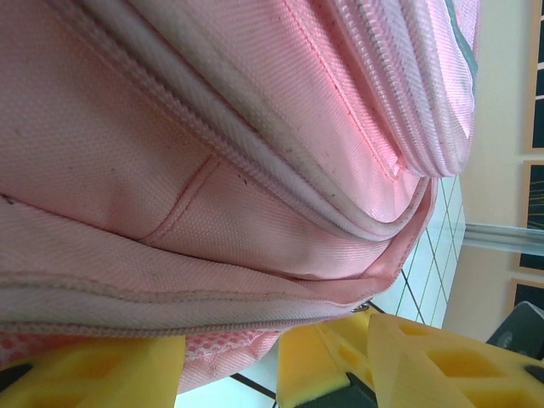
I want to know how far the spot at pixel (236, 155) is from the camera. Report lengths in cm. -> Roughly 8.0 cm
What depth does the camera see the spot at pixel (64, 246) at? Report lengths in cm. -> Roughly 6.6 cm
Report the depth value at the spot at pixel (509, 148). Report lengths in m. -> Roughly 0.598 m
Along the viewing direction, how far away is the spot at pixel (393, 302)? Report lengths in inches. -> Roughly 16.5 in
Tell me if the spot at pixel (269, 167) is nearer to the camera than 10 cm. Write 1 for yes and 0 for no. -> 1
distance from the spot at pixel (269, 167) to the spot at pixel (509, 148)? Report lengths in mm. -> Roughly 676 mm
